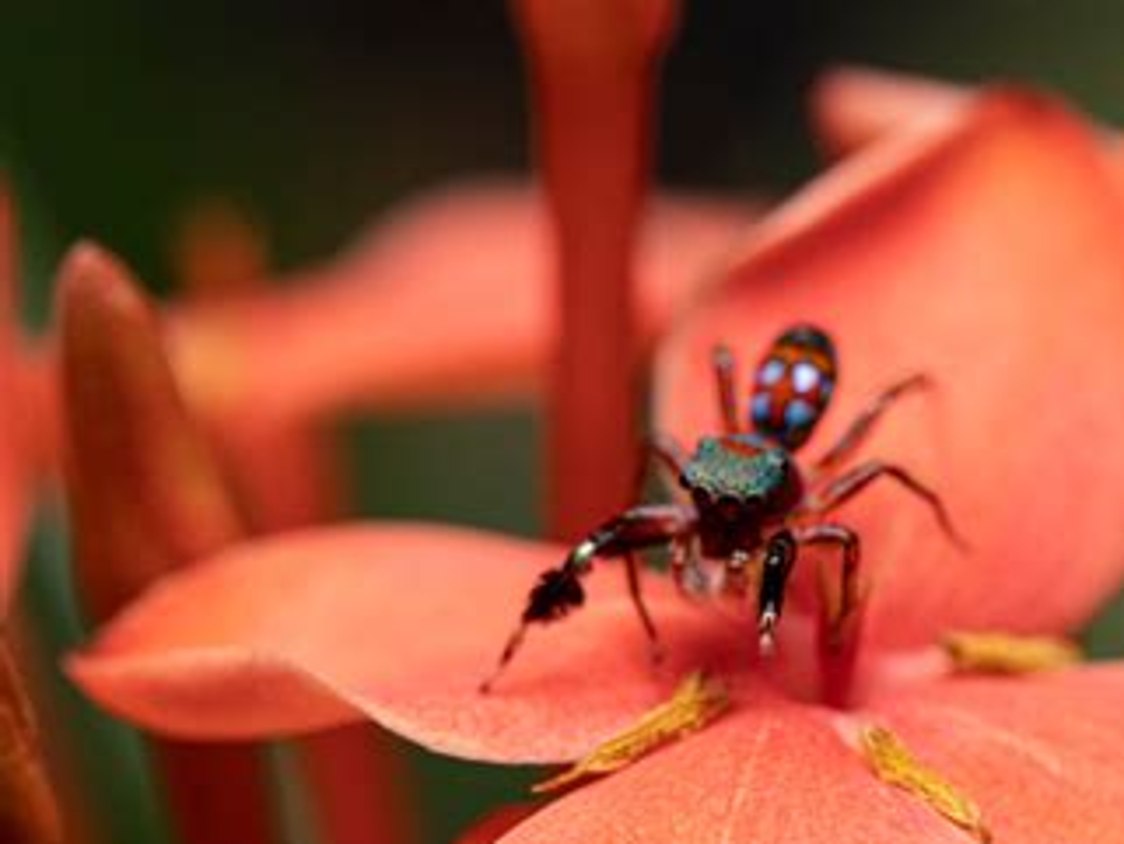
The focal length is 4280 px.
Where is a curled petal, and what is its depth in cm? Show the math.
Location: (393, 646)
Edge pixels: (71, 660), (751, 653)
Span in pixels = √((751 − 71)² + (660 − 653)²) = 680 px
Actual span ≈ 1.1 cm
Distance from the camera = focal length × actual span / span in pixels = 4280 × 1.1 / 680 = 6.9 cm
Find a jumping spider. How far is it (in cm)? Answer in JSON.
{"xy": [744, 495], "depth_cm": 6.9}
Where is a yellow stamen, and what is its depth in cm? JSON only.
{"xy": [649, 733], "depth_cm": 6.6}
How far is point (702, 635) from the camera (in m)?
0.070
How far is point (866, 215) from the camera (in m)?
0.075
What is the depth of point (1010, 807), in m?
0.066
